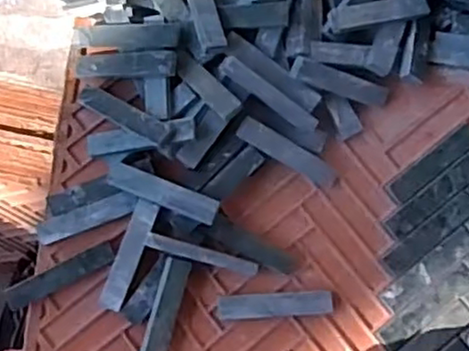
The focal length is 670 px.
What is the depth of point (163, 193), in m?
0.365
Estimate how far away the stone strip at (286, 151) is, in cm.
38.2
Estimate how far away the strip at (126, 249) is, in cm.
37.2
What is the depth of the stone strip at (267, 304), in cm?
37.5
